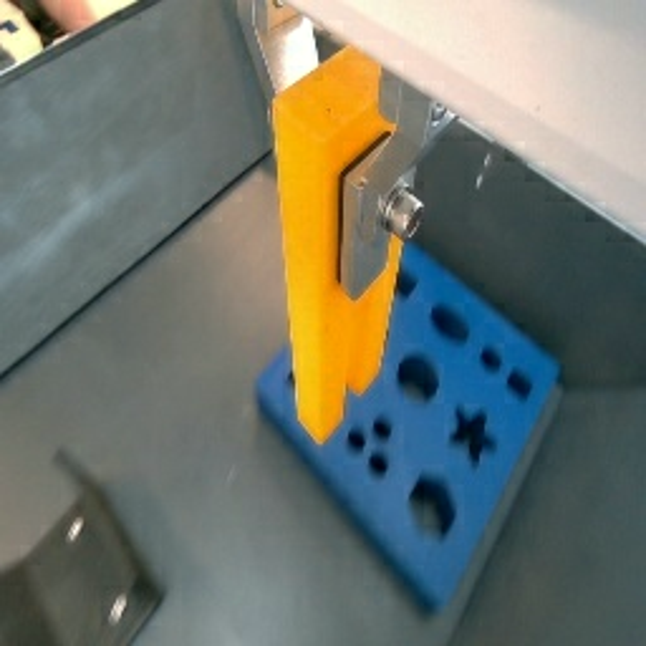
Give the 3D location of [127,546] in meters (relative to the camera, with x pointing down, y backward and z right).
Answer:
(0.164, -0.382, -0.184)

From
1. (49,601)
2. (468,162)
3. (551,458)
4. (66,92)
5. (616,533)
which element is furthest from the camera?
(66,92)

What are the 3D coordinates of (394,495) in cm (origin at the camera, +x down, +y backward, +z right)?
(11.8, -35.5, 7.2)

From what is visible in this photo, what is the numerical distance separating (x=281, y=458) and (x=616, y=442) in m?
0.329

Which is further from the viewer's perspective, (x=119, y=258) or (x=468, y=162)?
(x=119, y=258)

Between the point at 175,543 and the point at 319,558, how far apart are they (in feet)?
0.464

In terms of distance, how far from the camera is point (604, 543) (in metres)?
0.321

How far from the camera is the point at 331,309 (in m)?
0.165

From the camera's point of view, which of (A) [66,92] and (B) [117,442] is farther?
(A) [66,92]

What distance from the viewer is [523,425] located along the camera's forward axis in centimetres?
38.4

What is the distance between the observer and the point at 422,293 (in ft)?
1.480

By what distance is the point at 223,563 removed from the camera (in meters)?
0.376

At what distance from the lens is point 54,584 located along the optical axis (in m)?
0.362

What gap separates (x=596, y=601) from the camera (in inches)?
11.74

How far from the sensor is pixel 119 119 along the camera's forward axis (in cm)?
51.3

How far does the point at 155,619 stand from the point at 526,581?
1.090 feet

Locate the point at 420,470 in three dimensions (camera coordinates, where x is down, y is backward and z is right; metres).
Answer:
(0.103, -0.365, 0.097)

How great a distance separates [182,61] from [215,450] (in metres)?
0.406

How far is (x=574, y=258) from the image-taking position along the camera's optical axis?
402 mm

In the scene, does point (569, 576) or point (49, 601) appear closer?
point (569, 576)

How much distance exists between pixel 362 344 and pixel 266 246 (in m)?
0.361

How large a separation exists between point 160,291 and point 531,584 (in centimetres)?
47.1

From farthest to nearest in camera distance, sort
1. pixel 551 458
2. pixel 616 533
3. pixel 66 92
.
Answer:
pixel 66 92 → pixel 551 458 → pixel 616 533
